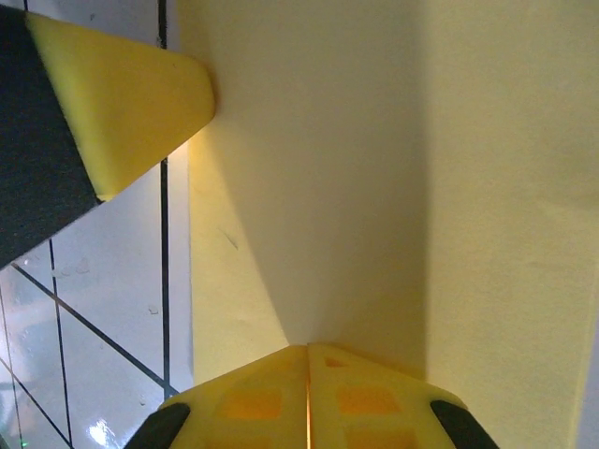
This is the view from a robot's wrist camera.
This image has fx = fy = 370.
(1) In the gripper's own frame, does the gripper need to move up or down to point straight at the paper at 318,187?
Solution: Up
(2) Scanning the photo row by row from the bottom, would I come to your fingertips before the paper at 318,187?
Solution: Yes
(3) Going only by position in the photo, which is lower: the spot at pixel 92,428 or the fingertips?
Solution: The spot at pixel 92,428
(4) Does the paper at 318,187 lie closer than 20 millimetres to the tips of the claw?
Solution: No
